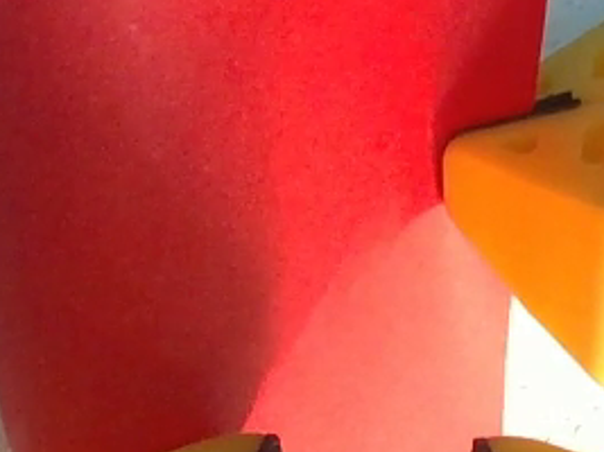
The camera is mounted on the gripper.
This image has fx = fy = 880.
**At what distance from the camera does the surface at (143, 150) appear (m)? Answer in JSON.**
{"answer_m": 0.091}

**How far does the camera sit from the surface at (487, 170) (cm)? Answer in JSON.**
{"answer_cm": 12.1}

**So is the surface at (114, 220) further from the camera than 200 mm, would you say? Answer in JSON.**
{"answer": false}

